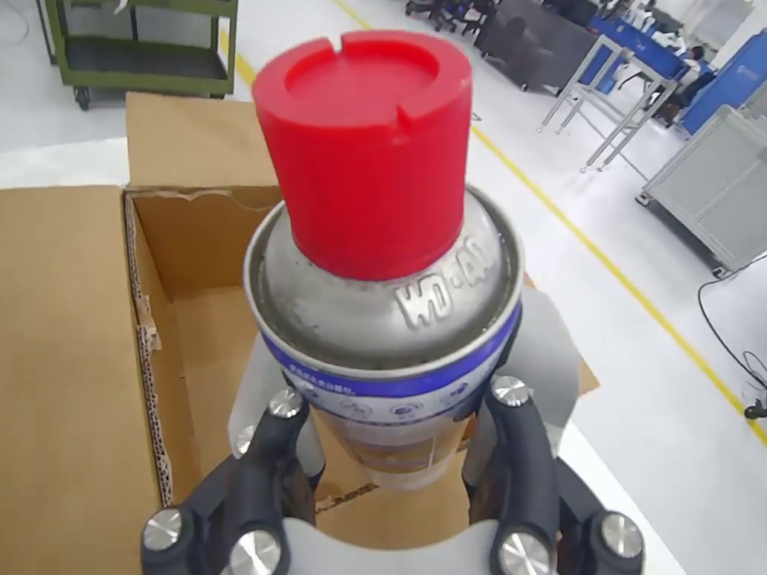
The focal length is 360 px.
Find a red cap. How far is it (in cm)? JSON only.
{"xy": [365, 125], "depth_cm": 4.7}
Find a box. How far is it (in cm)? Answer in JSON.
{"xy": [100, 329], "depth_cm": 23.6}
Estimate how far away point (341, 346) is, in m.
0.073
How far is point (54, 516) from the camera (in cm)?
17.7
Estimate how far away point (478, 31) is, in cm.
409.4
